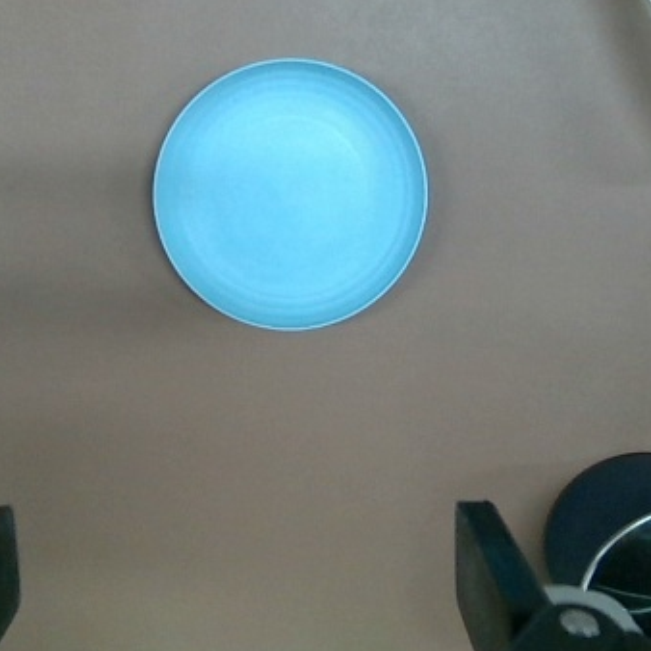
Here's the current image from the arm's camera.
Tell me which way, left or right, the TCP should go for the blue plate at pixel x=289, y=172. Tell me briefly.
=> Right, that's it.
How much further along its pointing direction must the tool tip go to reach the level of the blue plate? Tell me briefly.
=> 40.5cm along the approach axis.
Going by the picture from the wrist, should the gripper shift up or shift down to point at the blue plate? Answer in a sentence.
=> The answer is up.
